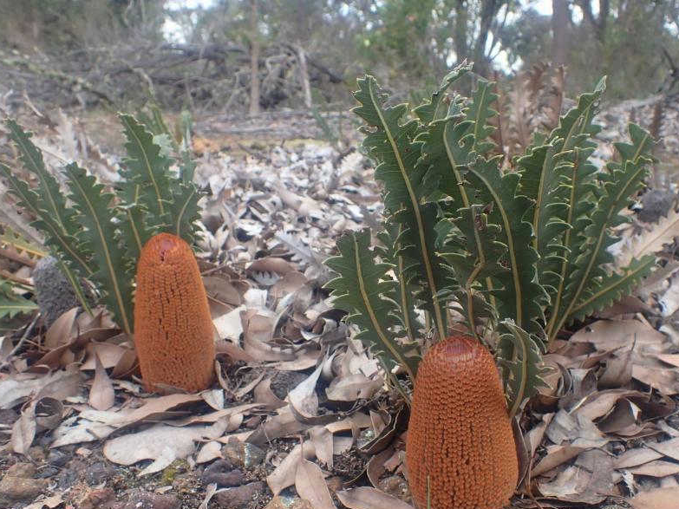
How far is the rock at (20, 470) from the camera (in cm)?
44.7
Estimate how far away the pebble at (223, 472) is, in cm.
43.6
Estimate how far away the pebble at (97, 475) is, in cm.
45.0
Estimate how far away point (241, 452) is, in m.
0.45
